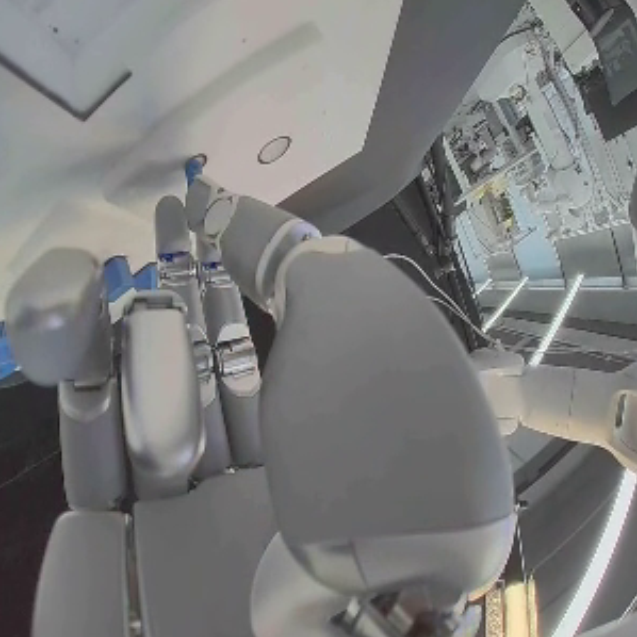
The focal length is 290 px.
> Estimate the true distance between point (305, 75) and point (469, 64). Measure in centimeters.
20.5cm
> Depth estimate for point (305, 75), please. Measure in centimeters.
12.2cm
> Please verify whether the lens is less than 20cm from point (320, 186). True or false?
false
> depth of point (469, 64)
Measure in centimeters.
21.6cm
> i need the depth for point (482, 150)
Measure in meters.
3.190m
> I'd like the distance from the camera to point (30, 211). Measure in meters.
0.078m
